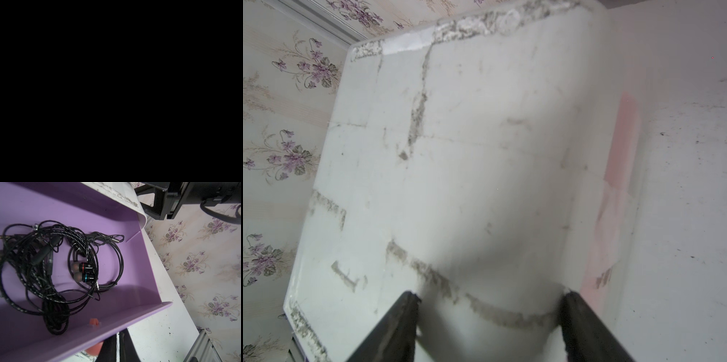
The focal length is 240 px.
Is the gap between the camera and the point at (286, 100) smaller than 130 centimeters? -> Yes.
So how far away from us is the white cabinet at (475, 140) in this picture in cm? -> 9.3
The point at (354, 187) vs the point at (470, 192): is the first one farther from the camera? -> Yes.
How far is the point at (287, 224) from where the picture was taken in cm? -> 59.9
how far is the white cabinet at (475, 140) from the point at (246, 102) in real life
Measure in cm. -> 65.9
